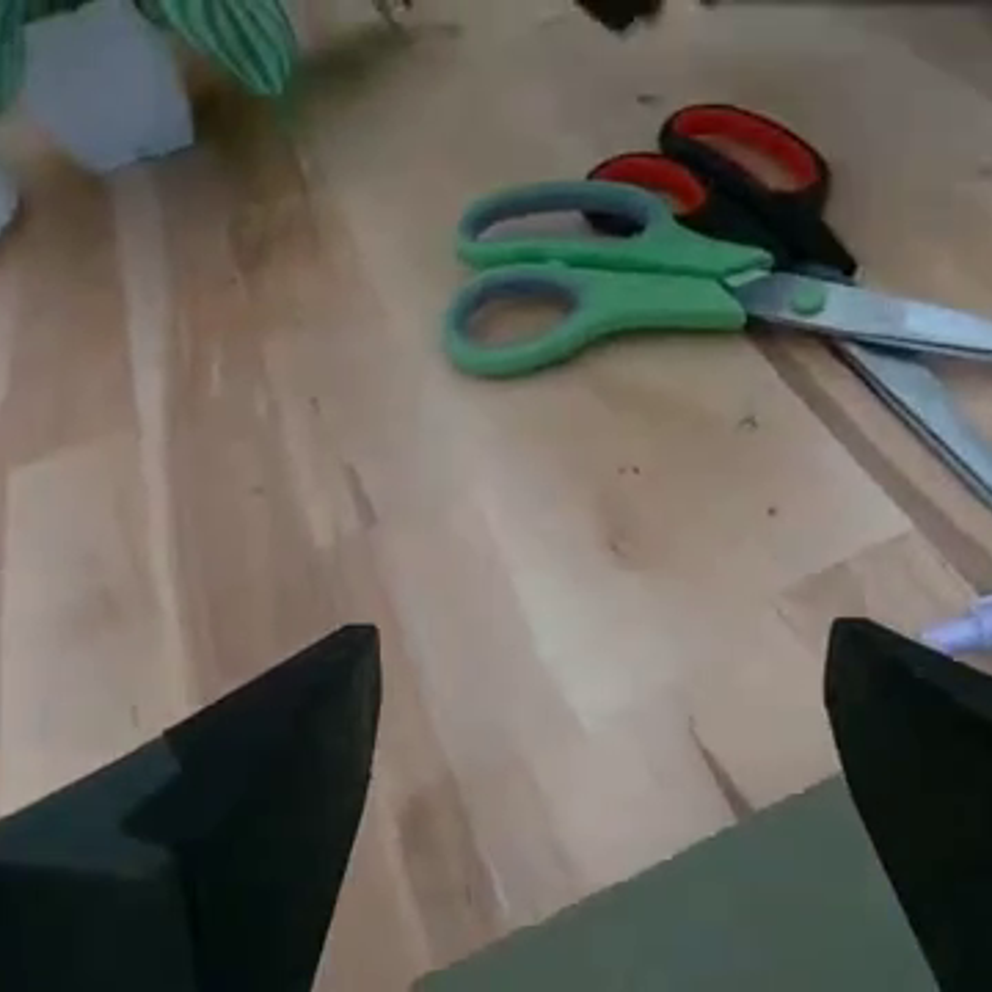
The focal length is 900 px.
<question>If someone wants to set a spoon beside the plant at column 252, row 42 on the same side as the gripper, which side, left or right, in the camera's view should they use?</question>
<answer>Right.</answer>
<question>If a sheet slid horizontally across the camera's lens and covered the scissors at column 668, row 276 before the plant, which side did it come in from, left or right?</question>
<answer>Right.</answer>
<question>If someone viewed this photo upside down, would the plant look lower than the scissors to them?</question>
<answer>Yes.</answer>
